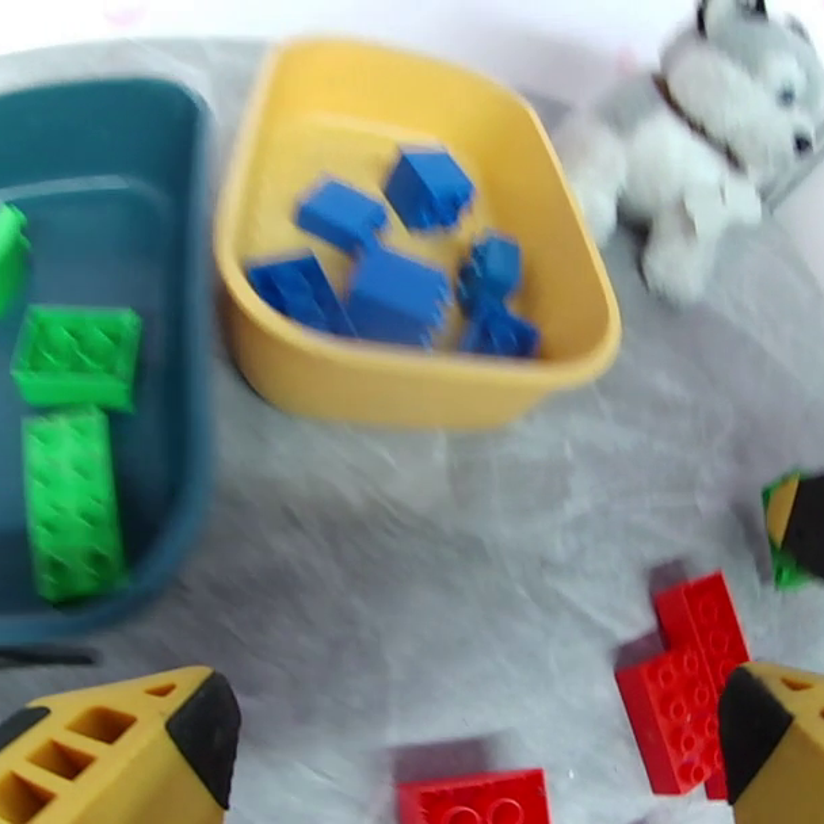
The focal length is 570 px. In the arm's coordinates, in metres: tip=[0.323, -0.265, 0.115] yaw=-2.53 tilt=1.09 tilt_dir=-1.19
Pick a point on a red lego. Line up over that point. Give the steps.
Red lego: at (473, 797)
Spot straight below the gripper: (356, 718)
Error right in the picture ≈ 0.036 m
Error up in the picture ≈ -0.027 m
Picture right, in the arm's axes = (cos(yaw), sin(yaw)) = (cos(-2.53), sin(-2.53)) = (-0.819, -0.574)
Picture up, in the arm's axes = (-sin(yaw), cos(yaw)) = (0.574, -0.819)
Move = error right × picture right + error up × picture up = 0.036 × (-0.819, -0.574) + (-0.027) × (0.574, -0.819) = (-0.045, 0.001) m
Goal = tip + move = (0.323, -0.265) + (-0.045, 0.001) = (0.278, -0.264) m
Length of the move = √((-0.045)² + 0.001²) = 0.045 m
Lined up before moving (within 0.02 m)? 0.045 ≥ 0.02, so no
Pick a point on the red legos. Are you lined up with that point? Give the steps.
Red legos: at (686, 664)
Spot straight below the gripper: (356, 718)
Error right in the picture ≈ 0.134 m
Error up in the picture ≈ 0.022 m
Picture right, in the arm's axes = (cos(yaw), sin(yaw)) = (cos(-2.53), sin(-2.53)) = (-0.819, -0.574)
Picture up, in the arm's axes = (-sin(yaw), cos(yaw)) = (0.574, -0.819)
Move = error right × picture right + error up × picture up = 0.134 × (-0.819, -0.574) + 0.022 × (0.574, -0.819) = (-0.097, -0.095) m
Goal = tip + move = (0.323, -0.265) + (-0.097, -0.095) = (0.226, -0.360) m
Length of the move = √((-0.097)² + (-0.095)²) = 0.136 m
Lined up (within 0.02 m)? 0.136 ≥ 0.02, so no
